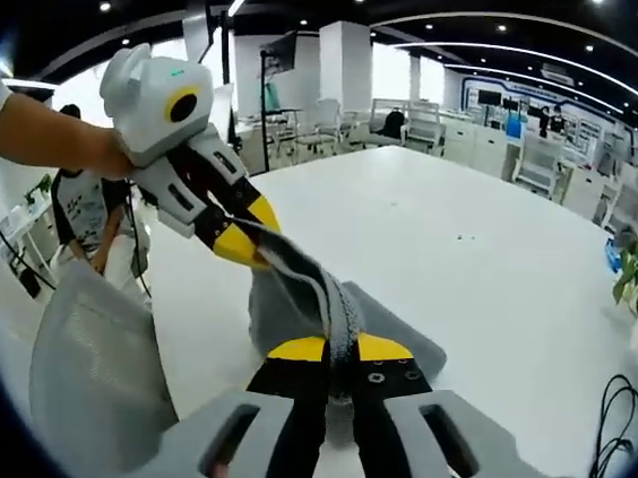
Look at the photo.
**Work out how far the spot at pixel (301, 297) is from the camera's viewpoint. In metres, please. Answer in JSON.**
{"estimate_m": 0.14}

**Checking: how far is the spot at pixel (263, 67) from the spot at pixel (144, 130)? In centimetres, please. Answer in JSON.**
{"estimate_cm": 205}

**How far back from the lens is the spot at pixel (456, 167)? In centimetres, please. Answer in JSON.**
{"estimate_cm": 87}

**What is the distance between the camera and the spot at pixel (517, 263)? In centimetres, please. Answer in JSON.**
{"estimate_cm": 37}

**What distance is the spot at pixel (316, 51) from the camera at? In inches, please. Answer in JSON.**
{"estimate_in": 159}

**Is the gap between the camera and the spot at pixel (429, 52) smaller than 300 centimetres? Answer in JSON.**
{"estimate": false}

